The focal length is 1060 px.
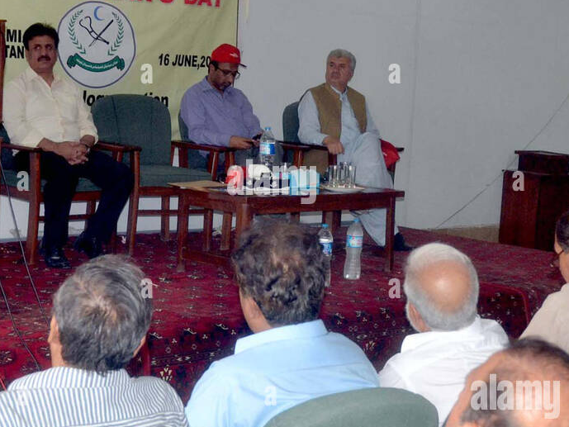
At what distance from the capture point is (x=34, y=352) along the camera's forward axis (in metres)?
3.66

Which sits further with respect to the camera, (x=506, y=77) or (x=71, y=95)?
(x=506, y=77)

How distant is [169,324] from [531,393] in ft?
9.04

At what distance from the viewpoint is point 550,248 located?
8.41m

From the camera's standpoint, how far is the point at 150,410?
2.02 m

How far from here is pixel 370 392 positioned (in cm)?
199

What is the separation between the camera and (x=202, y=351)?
4.20 m

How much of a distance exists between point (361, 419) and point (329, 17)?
587 centimetres

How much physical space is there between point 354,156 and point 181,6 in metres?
1.55

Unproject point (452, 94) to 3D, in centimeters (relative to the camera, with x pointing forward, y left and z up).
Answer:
(846, -133, 94)

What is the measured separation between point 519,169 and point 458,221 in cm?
68

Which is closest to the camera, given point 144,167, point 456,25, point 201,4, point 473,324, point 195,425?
point 195,425

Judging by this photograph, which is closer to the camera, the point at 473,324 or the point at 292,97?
the point at 473,324

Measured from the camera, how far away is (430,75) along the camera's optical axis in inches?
325

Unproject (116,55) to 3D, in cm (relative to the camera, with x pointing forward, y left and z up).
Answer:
(652, 103, 97)

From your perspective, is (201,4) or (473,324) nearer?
(473,324)

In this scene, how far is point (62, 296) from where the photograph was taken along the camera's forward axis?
6.74 feet

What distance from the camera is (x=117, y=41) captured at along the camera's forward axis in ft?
21.4

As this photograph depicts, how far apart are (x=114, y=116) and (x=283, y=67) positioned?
175 cm

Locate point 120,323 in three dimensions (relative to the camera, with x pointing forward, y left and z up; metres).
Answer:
(2.04, 0.31, -0.21)

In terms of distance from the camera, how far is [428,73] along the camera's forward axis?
27.0ft

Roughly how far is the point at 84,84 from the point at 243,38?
1.25 meters

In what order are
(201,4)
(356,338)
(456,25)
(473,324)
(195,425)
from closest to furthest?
(195,425)
(473,324)
(356,338)
(201,4)
(456,25)
